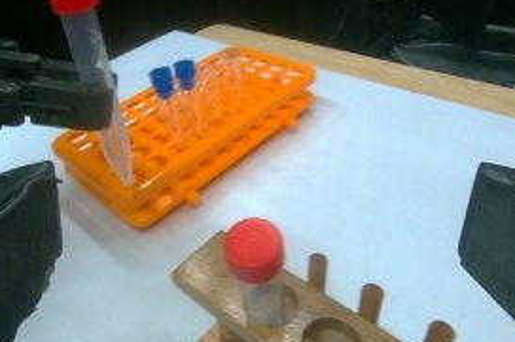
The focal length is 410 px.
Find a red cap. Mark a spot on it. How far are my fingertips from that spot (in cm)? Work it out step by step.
Where the fingertips would meet: pixel (249, 186), depth ≈ 11.2 cm
Red cap: pixel (252, 244), depth ≈ 14.0 cm
Ahead = object depth − fingertip depth = 14.0 − 11.2 = 2.8 cm
Right of the fingertips ≈ 0.3 cm
Down from the fingertips ≈ 2.2 cm
Straight-line distance = √(ahead² + right² + down²) = √(2.8² + 0.3² + 2.2²) = 3.6 cm
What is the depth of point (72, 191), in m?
0.381
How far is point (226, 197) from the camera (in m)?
0.352
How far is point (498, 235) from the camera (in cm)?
7.6
